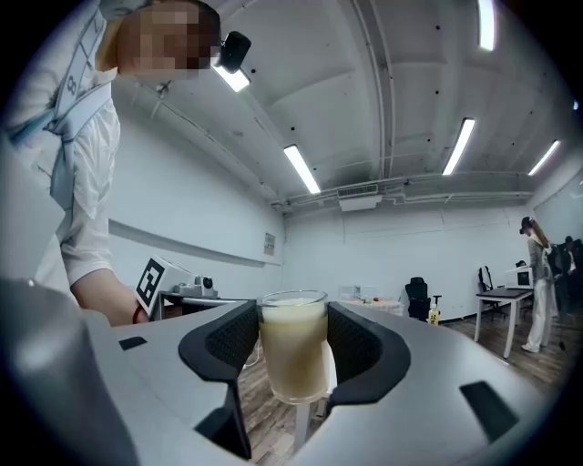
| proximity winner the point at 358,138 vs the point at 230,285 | The point at 358,138. |
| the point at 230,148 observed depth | 2.0 m. |
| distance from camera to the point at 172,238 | 1.6 m. |
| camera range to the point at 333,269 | 3.3 m. |
